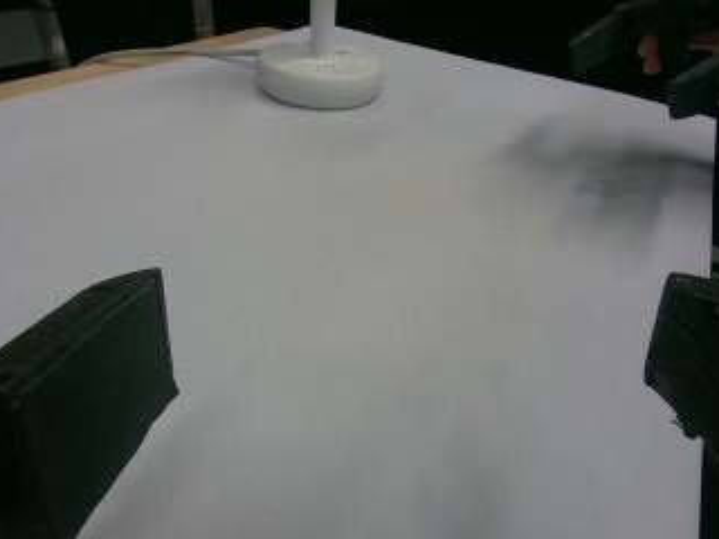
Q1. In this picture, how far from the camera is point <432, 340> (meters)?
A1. 0.217 m.

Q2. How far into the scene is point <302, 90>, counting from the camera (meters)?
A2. Roughly 0.412 m from the viewpoint.

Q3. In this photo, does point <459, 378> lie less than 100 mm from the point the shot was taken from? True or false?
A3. false

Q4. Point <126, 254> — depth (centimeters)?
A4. That's 24.5 cm.

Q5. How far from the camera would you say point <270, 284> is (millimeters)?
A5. Estimated at 237 mm.

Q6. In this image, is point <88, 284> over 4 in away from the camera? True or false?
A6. true

